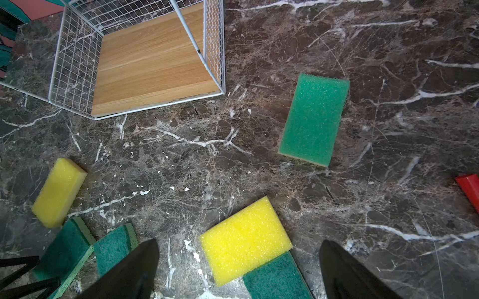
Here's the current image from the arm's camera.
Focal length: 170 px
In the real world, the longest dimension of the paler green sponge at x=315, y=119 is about 12 cm.
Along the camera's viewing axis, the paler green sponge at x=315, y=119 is 23 cm out.
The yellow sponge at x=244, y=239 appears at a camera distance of 23 cm.
